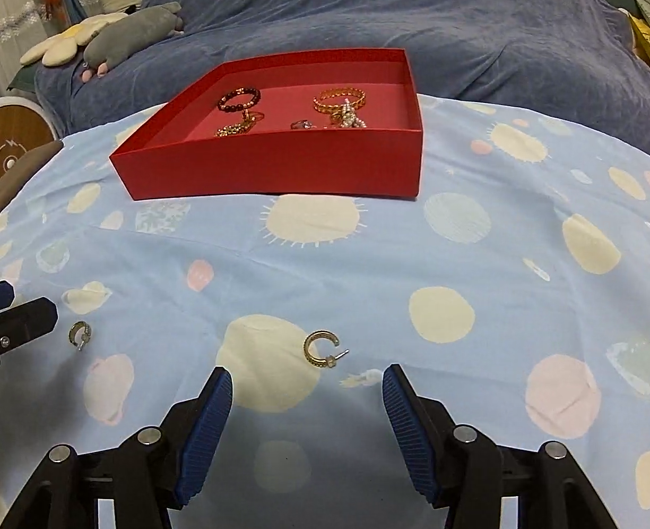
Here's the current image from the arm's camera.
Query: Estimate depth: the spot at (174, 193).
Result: 9.5 in
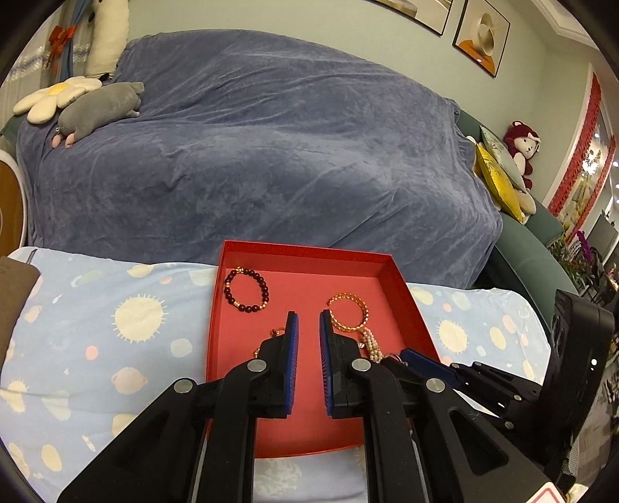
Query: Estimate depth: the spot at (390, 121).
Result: 39.5 in
